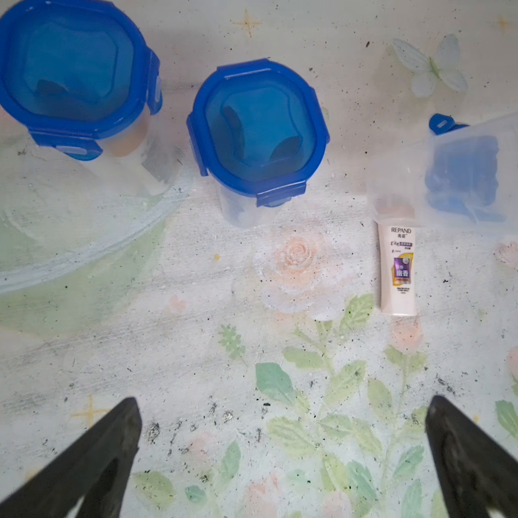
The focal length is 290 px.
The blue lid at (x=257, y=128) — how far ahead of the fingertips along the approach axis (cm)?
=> About 13.4 centimetres.
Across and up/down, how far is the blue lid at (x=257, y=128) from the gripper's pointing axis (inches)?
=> Left by 0.7 inches; up by 2.7 inches.
